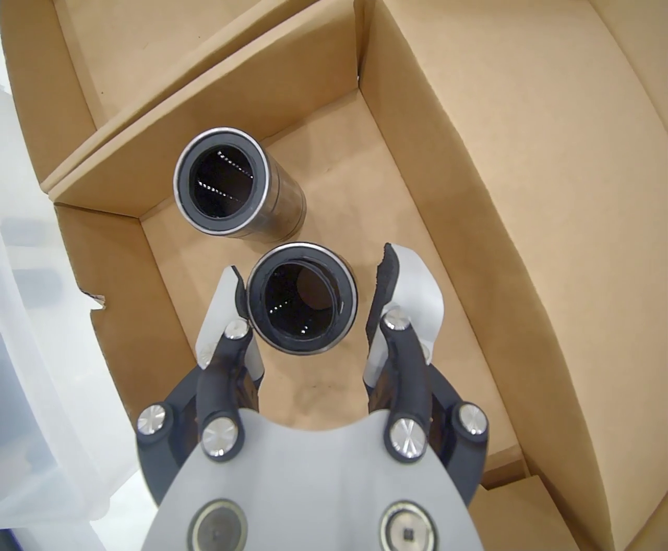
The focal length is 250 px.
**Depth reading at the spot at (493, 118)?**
0.108 metres

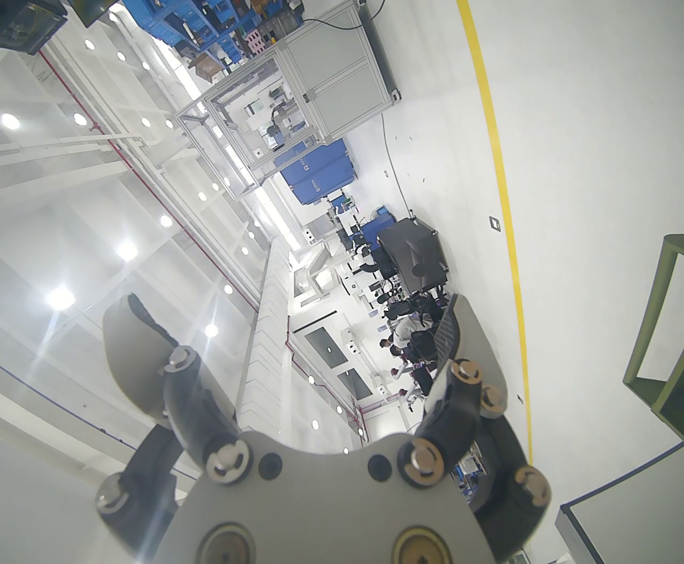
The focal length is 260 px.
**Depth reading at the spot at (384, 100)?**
2.084 metres

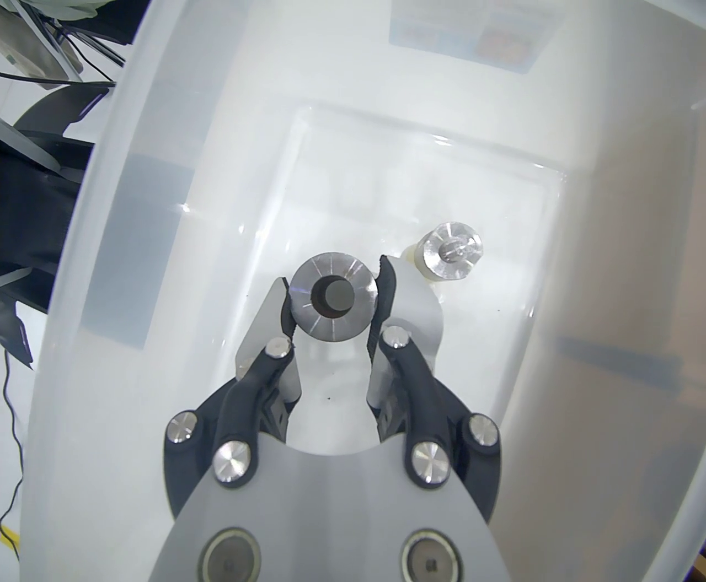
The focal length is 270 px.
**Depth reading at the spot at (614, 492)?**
0.104 metres

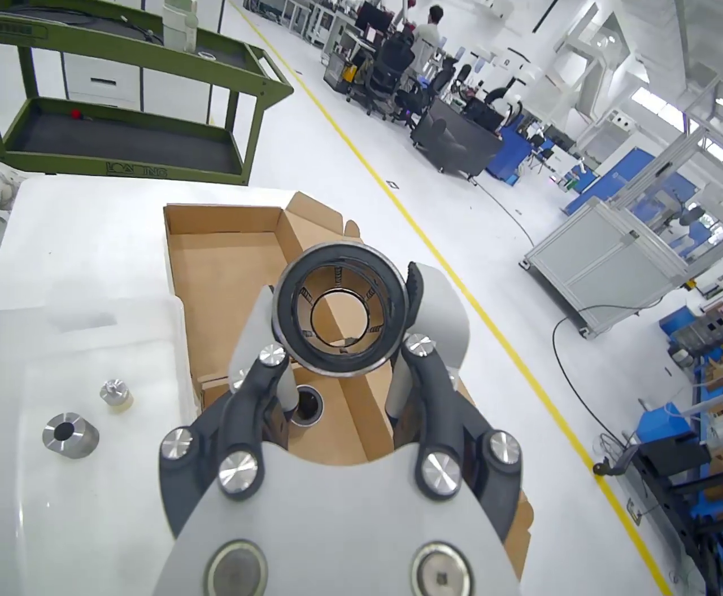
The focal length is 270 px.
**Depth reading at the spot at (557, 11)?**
5.215 metres

